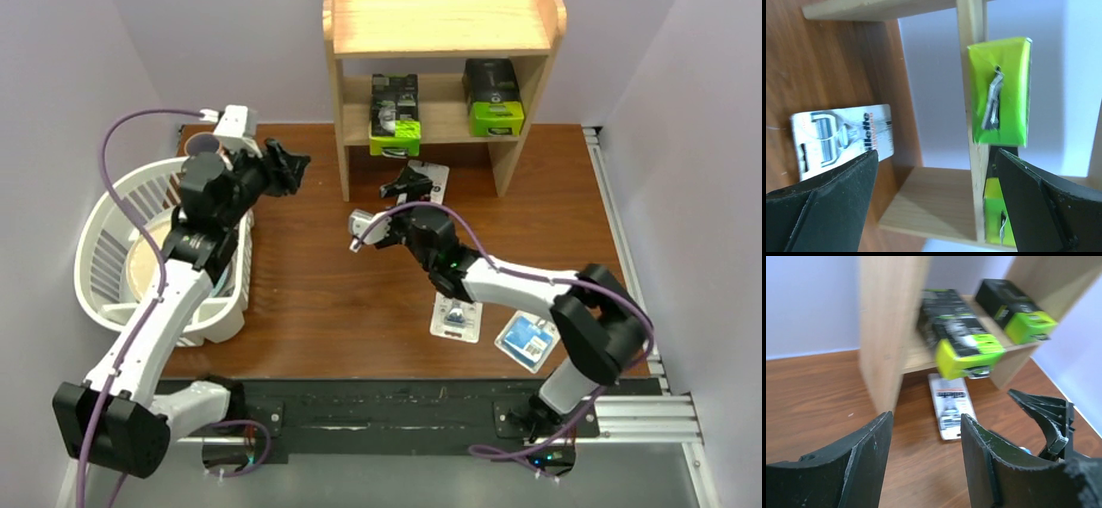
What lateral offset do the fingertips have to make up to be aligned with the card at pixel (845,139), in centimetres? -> Left by 13.7 cm
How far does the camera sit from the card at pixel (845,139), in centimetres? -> 30.5 cm
